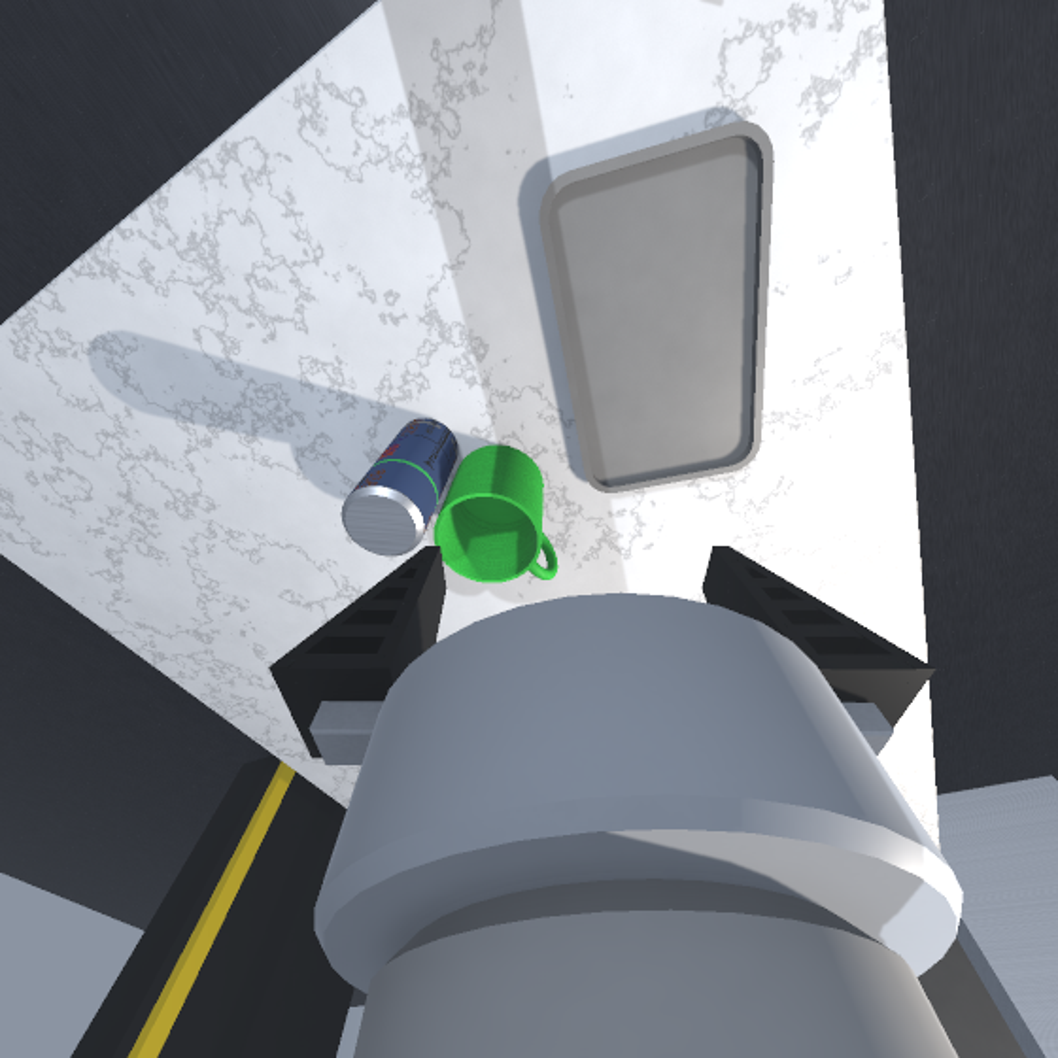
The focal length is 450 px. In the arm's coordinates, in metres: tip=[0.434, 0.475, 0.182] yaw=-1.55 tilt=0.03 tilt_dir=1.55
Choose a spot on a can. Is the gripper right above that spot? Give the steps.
Can: pixel (401, 490)
Where the gripper would land: (559, 347)
Offset right in the image: about -0.097 m
Offset up in the image: about -0.060 m
Image right, in the arm's axes = (cos(yaw), sin(yaw)) = (cos(-1.55), sin(-1.55)) = (0.021, -1.000)
Image up, in the arm's axes = (-sin(yaw), cos(yaw)) = (1.000, 0.021)
Move = offset right * image right + offset up * image up = -0.097 * (0.021, -1.000) + (-0.060) * (1.000, 0.021) = (-0.062, 0.096) m
Goal = tip + move = (0.434, 0.475) + (-0.062, 0.096) = (0.372, 0.571) m
Distance to move = sqrt((-0.062)^2 + 0.096^2) = 0.114 m
Lined up (within 0.02 m)? 0.114 >= 0.02, so no
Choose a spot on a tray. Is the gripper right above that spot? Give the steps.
Tray: pixel (664, 305)
Where the gripper would land: (559, 347)
Offset right in the image: about 0.076 m
Offset up in the image: about 0.029 m
Image right, in the arm's axes = (cos(yaw), sin(yaw)) = (cos(-1.55), sin(-1.55)) = (0.021, -1.000)
Image up, in the arm's axes = (-sin(yaw), cos(yaw)) = (1.000, 0.021)
Move = offset right * image right + offset up * image up = 0.076 * (0.021, -1.000) + 0.029 * (1.000, 0.021) = (0.031, -0.075) m
Goal = tip + move = (0.434, 0.475) + (0.031, -0.075) = (0.465, 0.400) m
Distance to move = sqrt(0.031^2 + (-0.075)^2) = 0.081 m
Lined up (within 0.02 m)? 0.081 >= 0.02, so no
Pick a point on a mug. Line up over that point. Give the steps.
Mug: pixel (492, 524)
Where the gripper would land: (559, 347)
Offset right in the image: about -0.060 m
Offset up in the image: about -0.159 m
Image right, in the arm's axes = (cos(yaw), sin(yaw)) = (cos(-1.55), sin(-1.55)) = (0.021, -1.000)
Image up, in the arm's axes = (-sin(yaw), cos(yaw)) = (1.000, 0.021)
Move = offset right * image right + offset up * image up = -0.060 * (0.021, -1.000) + (-0.159) * (1.000, 0.021) = (-0.160, 0.057) m
Goal = tip + move = (0.434, 0.475) + (-0.160, 0.057) = (0.274, 0.532) m
Distance to move = sqrt((-0.160)^2 + 0.057^2) = 0.170 m
Lined up to begin with (within 0.02 m)? 0.170 >= 0.02, so no
